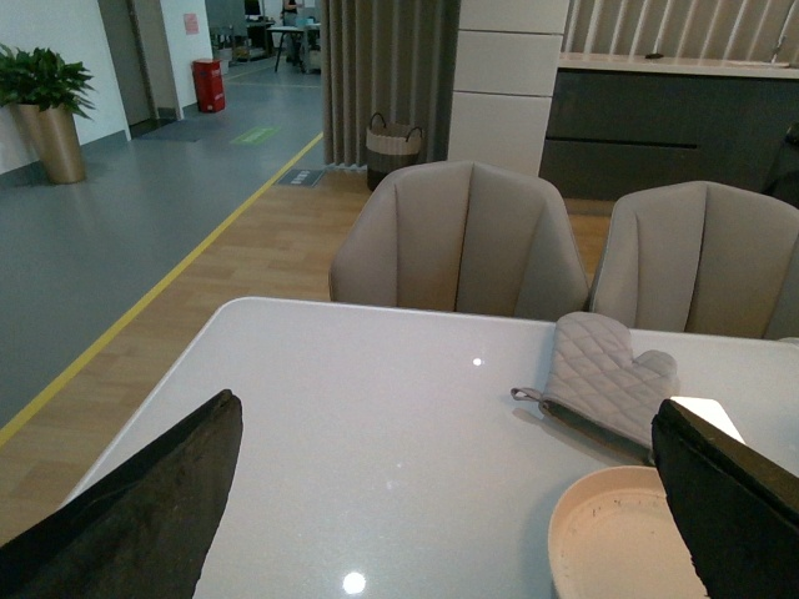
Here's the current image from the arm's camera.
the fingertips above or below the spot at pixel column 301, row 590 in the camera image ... Above.
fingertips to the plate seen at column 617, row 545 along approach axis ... 19.7 cm.
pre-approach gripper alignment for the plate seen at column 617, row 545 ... Right by 18.7 cm, down by 33.7 cm.
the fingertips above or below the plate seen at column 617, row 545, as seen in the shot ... Above.
